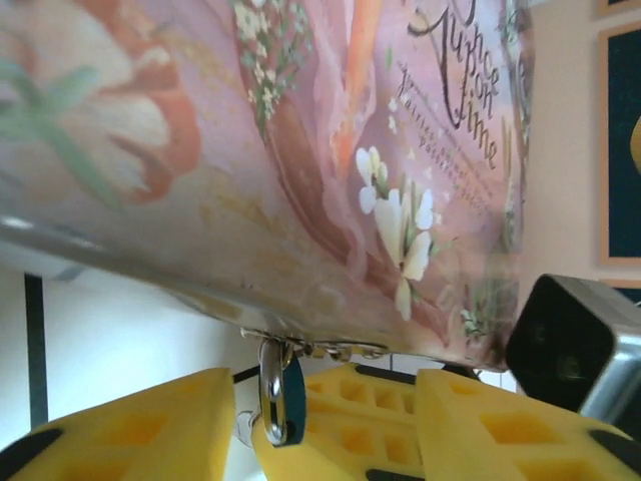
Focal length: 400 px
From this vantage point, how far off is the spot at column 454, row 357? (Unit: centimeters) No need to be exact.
14 cm
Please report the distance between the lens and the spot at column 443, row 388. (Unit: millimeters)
79 mm
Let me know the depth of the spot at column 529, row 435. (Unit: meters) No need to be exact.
0.07 m
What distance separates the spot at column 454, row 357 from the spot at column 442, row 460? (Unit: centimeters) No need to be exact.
6 cm
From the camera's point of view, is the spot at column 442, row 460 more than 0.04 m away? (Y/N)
Y
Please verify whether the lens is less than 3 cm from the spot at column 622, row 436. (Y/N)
N
